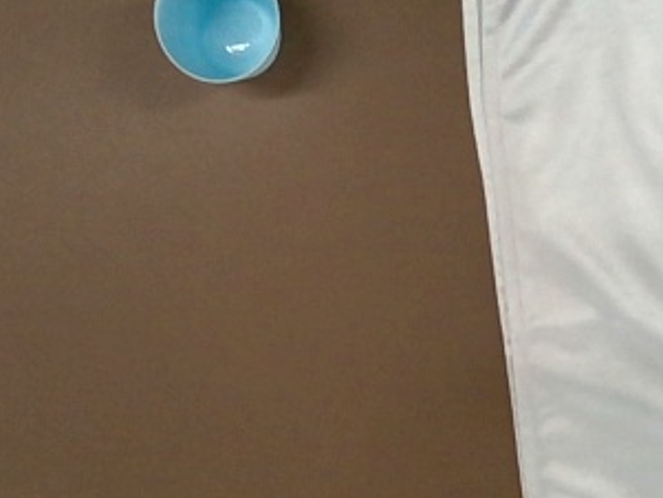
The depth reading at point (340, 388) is 63 cm.
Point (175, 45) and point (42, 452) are 32 cm apart.
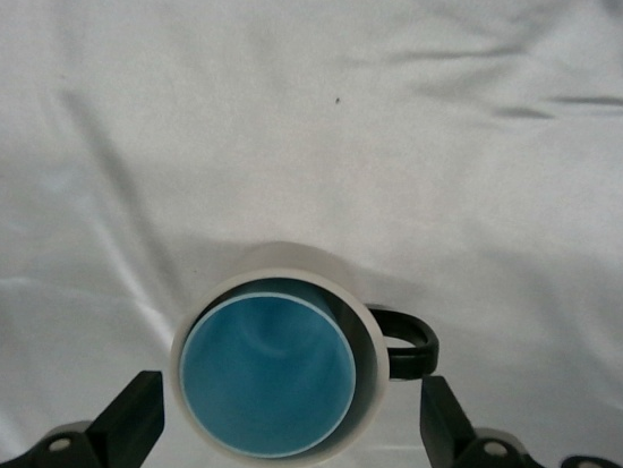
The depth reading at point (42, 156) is 26 cm.
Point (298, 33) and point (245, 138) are 7 cm apart.
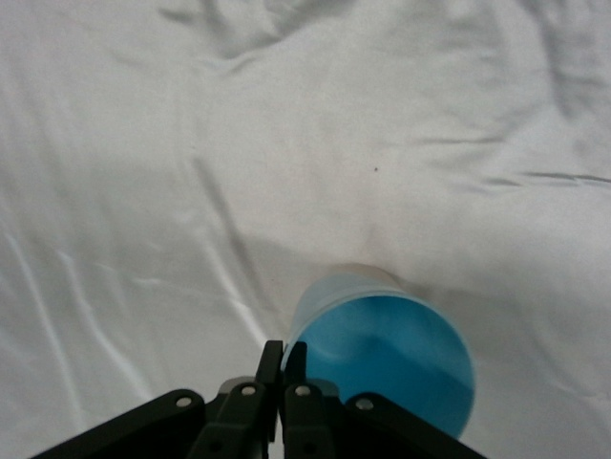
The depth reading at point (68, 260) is 33 cm.
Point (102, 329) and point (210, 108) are 22 cm apart.
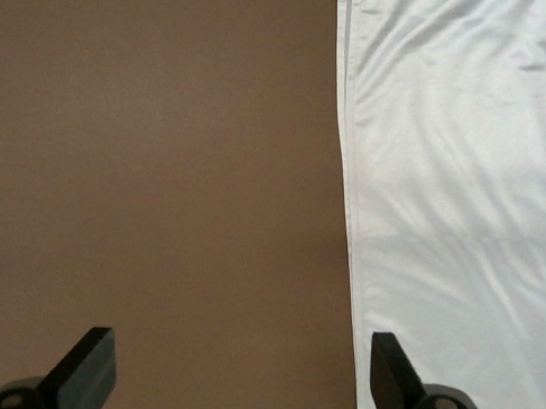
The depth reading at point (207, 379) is 63 cm.
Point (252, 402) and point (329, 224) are 28 cm apart.
